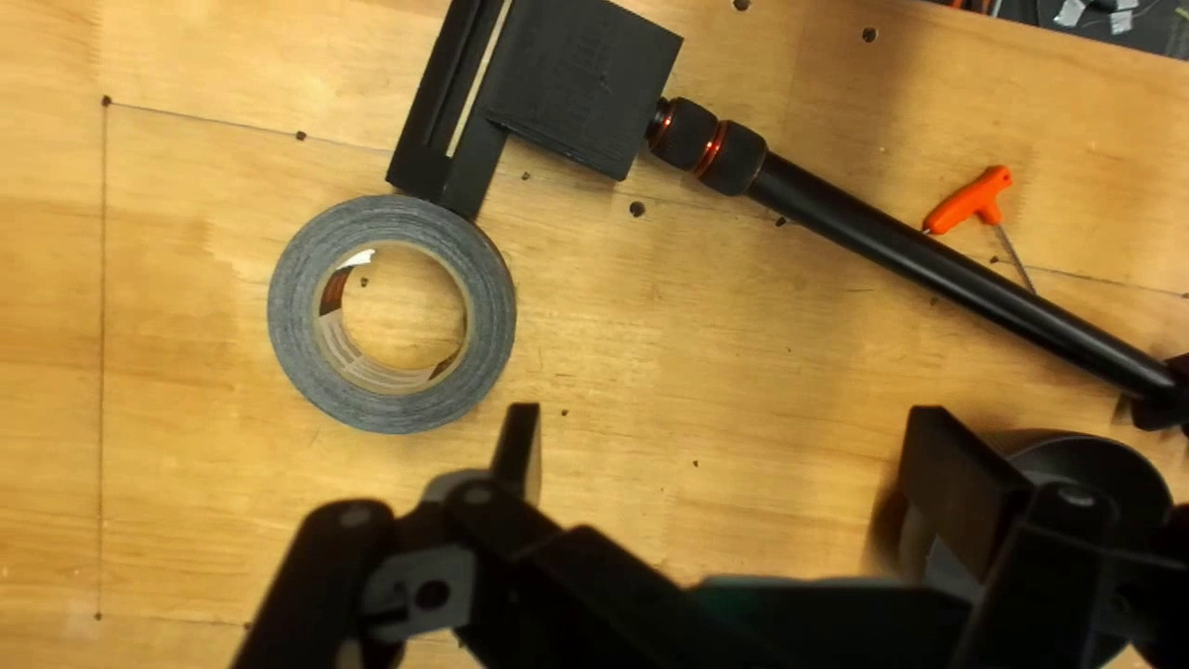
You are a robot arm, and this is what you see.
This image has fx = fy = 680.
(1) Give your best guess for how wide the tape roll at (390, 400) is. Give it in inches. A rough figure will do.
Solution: 5in
